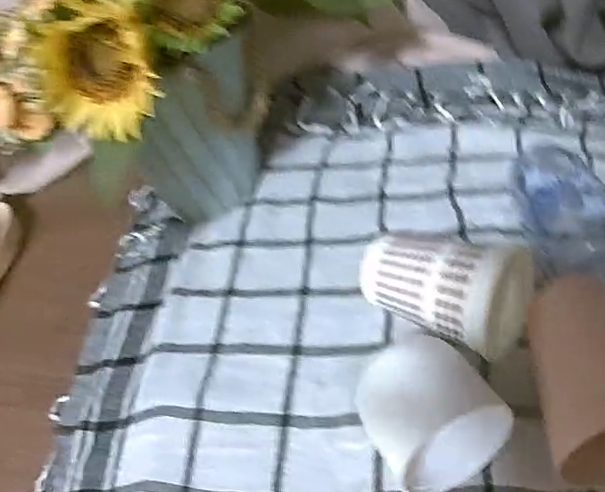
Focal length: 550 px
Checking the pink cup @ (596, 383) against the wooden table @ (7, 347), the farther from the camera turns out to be the wooden table.
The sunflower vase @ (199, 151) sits 402 mm from the camera.
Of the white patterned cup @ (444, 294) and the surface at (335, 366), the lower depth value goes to the white patterned cup @ (444, 294).
